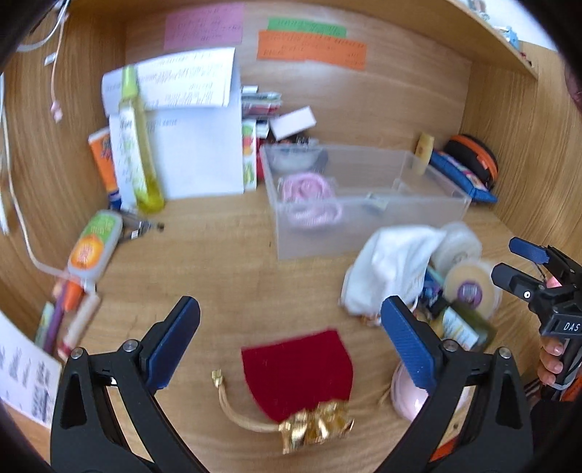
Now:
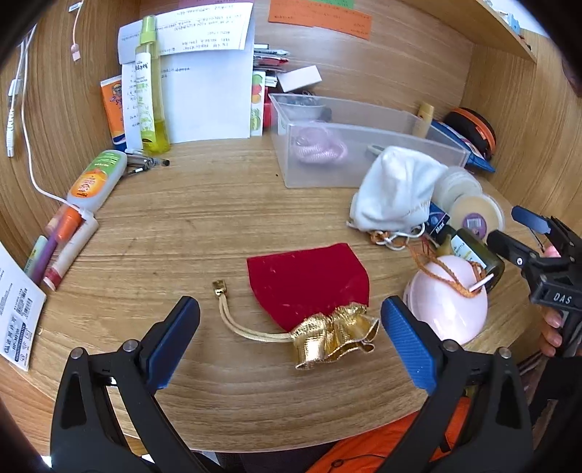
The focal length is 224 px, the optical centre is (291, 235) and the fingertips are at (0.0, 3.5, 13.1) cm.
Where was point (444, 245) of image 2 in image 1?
[438, 318]
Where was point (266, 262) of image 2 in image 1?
[258, 354]
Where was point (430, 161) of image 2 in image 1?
[425, 235]
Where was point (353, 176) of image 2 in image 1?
[349, 237]
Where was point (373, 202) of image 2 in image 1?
[362, 288]
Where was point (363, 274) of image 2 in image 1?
[348, 365]
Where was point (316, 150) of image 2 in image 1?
[309, 216]
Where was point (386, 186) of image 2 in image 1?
[376, 278]
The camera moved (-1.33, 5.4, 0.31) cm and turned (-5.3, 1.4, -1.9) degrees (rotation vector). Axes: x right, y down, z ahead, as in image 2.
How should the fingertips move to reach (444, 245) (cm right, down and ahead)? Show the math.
In image 1: (438, 318)
Lens distortion: too large to triangulate
Depth: about 15.9 cm
Right of the camera: about 13.1 cm
Down from the camera: about 0.9 cm
From the fingertips = (right, down, depth) - fingertips = (13.1, 0.9, 15.9) - (0.0, 3.5, 13.1) = (13.1, -2.6, 2.8) cm
Between the fingers? no
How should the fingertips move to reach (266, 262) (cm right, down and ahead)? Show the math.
In image 1: (258, 354)
Lens distortion: too large to triangulate
Depth: about 15.1 cm
Right of the camera = (x - centre x) * depth / focal length = (266 - 291) * 15.1 / 224 = -1.7 cm
Down from the camera = (y - centre y) * depth / focal length = (262 - 235) * 15.1 / 224 = 1.8 cm
From the fingertips = (right, down, depth) - fingertips = (-1.7, 1.8, 15.1) - (0.0, 3.5, 13.1) = (-1.7, -1.7, 2.0) cm
Between the fingers? no
